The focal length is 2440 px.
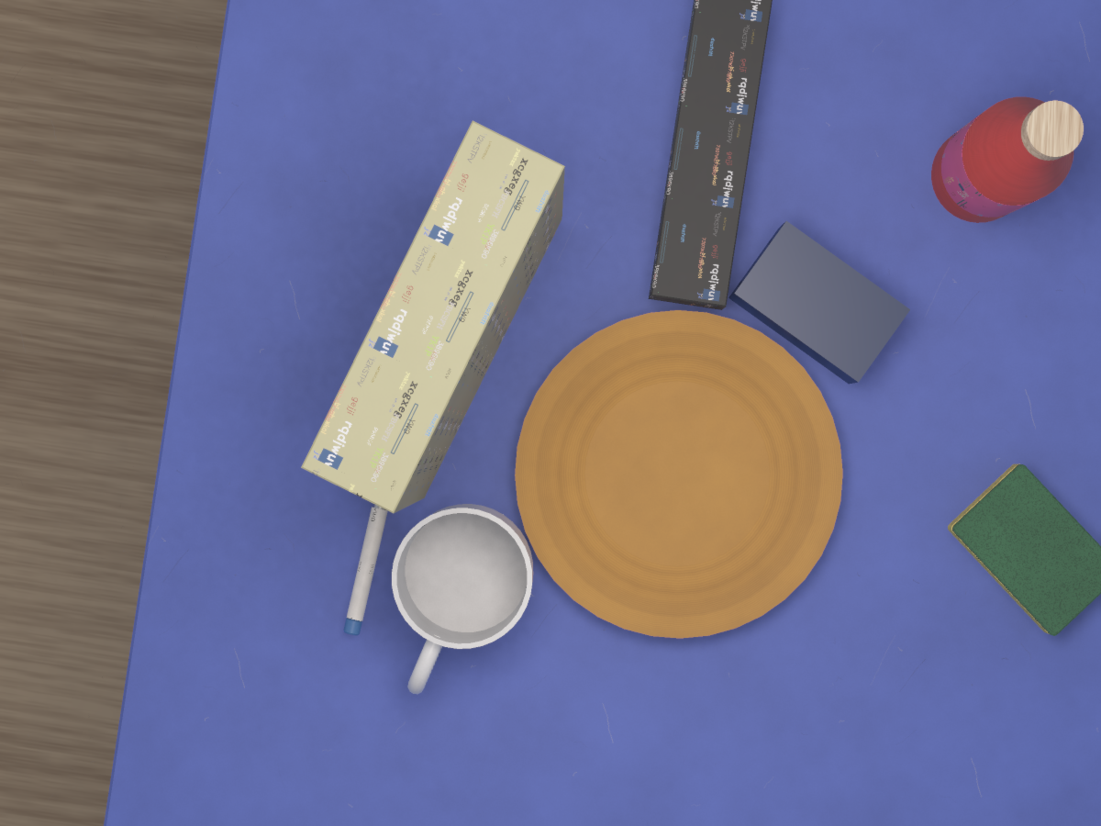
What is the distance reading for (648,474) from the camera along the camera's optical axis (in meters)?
1.523

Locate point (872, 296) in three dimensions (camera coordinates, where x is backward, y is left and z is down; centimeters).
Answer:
(-147.8, -19.5, -7.0)

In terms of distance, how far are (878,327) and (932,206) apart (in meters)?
0.101

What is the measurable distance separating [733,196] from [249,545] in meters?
0.371

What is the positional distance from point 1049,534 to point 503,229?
462 millimetres

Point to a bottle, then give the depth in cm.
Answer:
[1006, 158], 135.6 cm

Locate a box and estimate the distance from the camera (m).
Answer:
[440, 321], 1.225 m

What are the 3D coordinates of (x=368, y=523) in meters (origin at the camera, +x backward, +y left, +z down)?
(-1.519, 0.113, 0.069)

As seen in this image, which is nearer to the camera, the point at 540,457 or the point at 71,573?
the point at 540,457

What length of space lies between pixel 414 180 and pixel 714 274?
19.9 cm

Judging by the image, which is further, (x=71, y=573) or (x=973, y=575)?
(x=71, y=573)

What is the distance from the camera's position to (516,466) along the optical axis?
150.4 centimetres

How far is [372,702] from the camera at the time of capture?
1526 millimetres

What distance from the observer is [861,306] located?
1.478 metres

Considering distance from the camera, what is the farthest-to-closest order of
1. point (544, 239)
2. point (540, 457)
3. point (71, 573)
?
point (71, 573) → point (540, 457) → point (544, 239)

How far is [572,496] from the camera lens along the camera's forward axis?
1519mm

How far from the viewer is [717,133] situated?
148.9 centimetres

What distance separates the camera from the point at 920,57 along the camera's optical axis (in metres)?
1.529

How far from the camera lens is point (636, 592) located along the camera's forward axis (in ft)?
4.965
